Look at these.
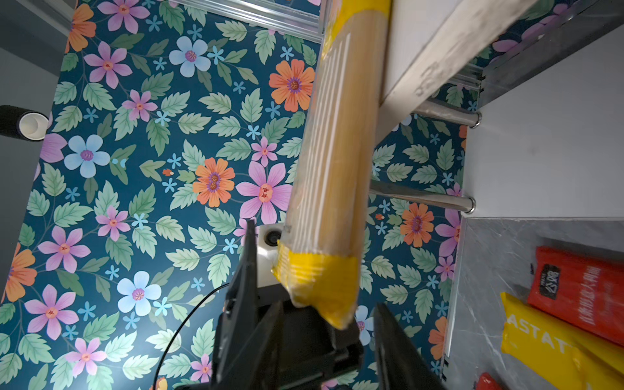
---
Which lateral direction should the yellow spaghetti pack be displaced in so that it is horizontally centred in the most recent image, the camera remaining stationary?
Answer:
Left
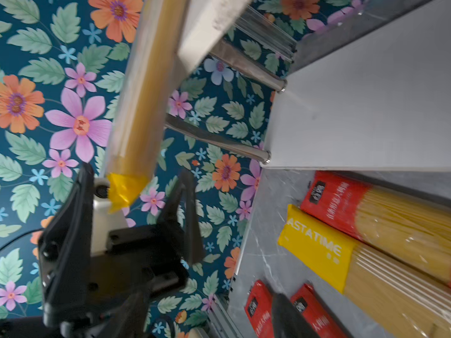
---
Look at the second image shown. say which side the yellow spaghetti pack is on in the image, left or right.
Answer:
Right
